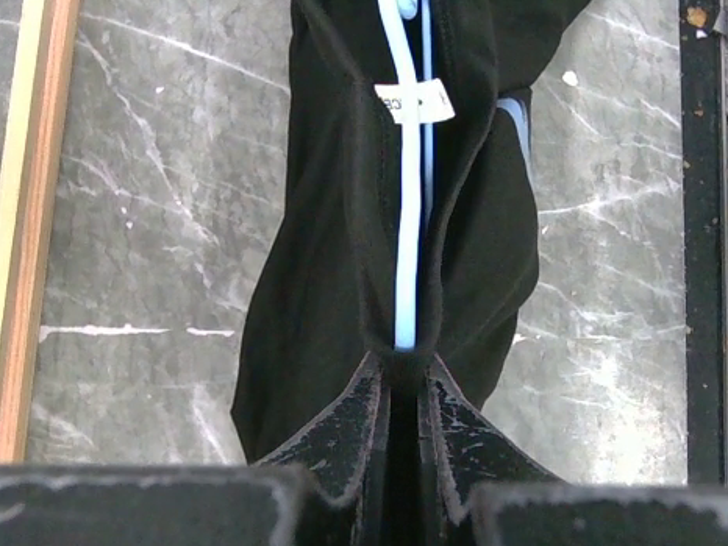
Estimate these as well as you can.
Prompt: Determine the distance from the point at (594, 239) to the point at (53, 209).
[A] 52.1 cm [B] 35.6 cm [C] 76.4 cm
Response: [B] 35.6 cm

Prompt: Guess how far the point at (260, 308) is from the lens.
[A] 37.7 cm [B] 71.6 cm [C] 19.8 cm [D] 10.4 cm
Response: [A] 37.7 cm

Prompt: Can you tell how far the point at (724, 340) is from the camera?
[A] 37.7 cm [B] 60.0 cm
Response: [A] 37.7 cm

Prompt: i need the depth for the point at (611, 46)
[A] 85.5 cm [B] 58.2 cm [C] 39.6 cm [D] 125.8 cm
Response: [C] 39.6 cm

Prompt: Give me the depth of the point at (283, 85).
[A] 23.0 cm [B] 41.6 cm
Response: [B] 41.6 cm

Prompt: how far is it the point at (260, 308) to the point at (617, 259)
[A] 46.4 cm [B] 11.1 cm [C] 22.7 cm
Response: [C] 22.7 cm

